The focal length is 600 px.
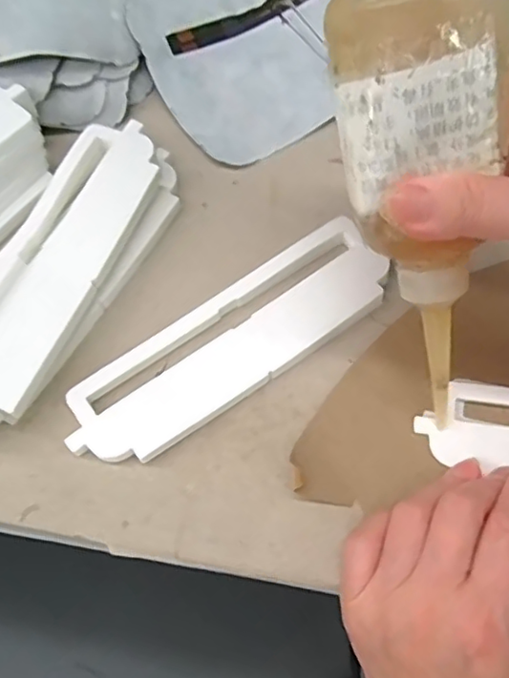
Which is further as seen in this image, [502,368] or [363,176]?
[502,368]

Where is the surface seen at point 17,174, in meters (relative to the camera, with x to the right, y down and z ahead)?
(-0.130, -0.090, 0.343)

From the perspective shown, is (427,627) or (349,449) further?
(349,449)

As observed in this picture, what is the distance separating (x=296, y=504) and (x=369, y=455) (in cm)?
4.3

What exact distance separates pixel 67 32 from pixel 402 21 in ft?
0.74

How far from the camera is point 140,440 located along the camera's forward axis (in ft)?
0.93

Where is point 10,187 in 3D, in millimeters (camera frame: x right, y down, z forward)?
(-135, -83, 343)

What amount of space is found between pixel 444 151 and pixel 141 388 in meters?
0.18

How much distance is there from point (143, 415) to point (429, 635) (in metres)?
0.16

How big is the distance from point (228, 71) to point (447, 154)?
210 millimetres

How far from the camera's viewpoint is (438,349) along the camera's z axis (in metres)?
0.27

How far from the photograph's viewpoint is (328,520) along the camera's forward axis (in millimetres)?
273

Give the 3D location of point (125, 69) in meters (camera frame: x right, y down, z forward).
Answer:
(-0.075, -0.157, 0.366)

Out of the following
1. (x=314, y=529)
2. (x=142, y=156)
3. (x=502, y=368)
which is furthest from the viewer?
(x=142, y=156)

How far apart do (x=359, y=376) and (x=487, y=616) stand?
12.4 centimetres

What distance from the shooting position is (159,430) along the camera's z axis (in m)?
0.29

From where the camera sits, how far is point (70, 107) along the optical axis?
358 millimetres

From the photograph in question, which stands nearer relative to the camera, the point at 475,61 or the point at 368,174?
the point at 475,61

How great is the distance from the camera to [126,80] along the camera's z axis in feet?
1.20

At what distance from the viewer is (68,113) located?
1.179 feet

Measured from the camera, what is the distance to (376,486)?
279 millimetres

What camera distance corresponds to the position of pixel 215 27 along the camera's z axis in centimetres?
38.9

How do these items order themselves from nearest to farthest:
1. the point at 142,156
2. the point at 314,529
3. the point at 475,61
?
the point at 475,61
the point at 314,529
the point at 142,156
